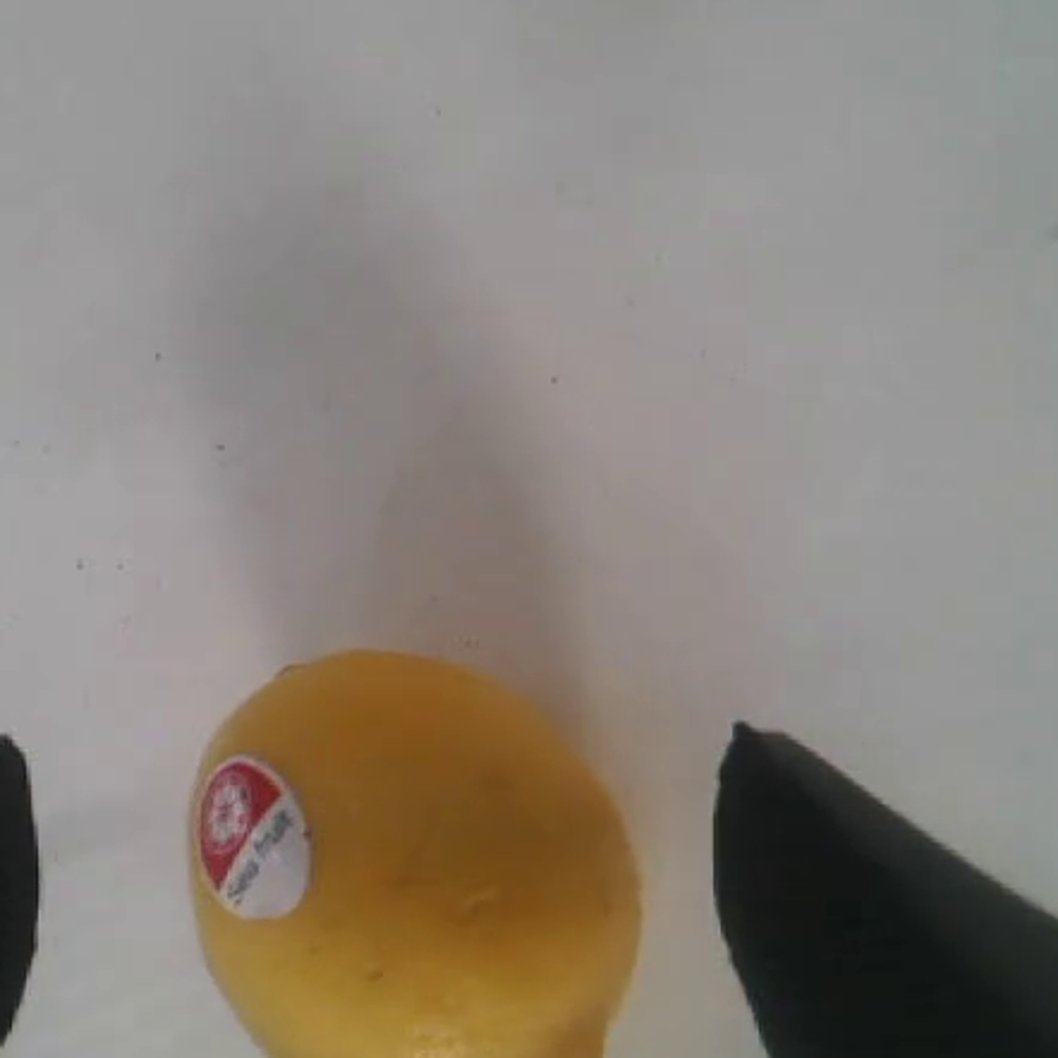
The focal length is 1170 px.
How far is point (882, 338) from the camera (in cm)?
16.4
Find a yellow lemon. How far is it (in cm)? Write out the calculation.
Location: (424, 879)
Edge pixels: (195, 890), (640, 890)
Apparent size = 640 - 195 = 445 px
Real size ~ 5.5 cm
Distance from the camera = focal length * real size / apparent size = 1170 * 5.5 / 445 = 14.5 cm
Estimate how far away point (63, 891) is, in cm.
22.4
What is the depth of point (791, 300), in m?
0.171
